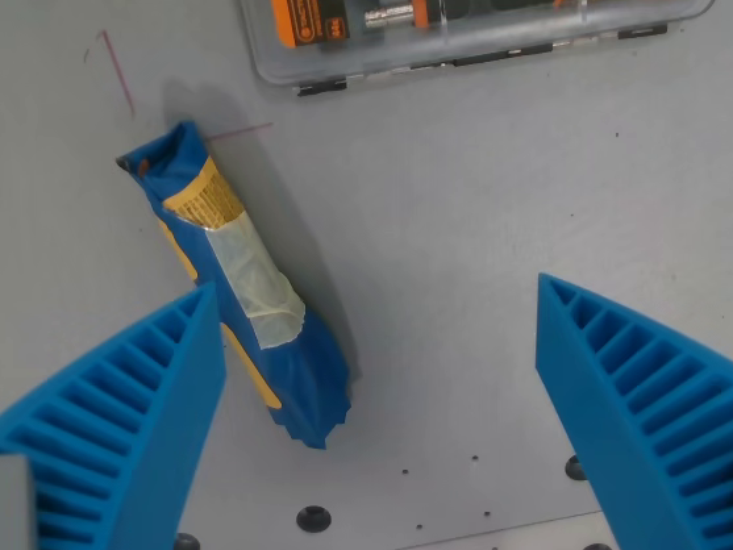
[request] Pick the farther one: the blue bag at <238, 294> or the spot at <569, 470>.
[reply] Measured from the camera, the farther of the blue bag at <238, 294> and the spot at <569, 470> is the spot at <569, 470>.
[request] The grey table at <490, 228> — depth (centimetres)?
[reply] From the viewpoint of this photo, the grey table at <490, 228> is 34 cm away.
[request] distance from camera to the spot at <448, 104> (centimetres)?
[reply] Measured from the camera, the spot at <448, 104> is 32 cm away.
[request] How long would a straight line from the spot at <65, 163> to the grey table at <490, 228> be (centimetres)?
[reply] Straight-line distance, the spot at <65, 163> to the grey table at <490, 228>: 19 cm.
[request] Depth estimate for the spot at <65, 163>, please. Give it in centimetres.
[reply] The camera sees the spot at <65, 163> at a depth of 33 cm.
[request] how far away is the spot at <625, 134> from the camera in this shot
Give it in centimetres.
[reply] The depth of the spot at <625, 134> is 33 cm.
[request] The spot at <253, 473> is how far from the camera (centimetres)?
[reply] The spot at <253, 473> has a depth from the camera of 40 cm.
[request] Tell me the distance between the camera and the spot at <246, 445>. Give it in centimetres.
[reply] Seen from the camera, the spot at <246, 445> lies at a depth of 39 cm.
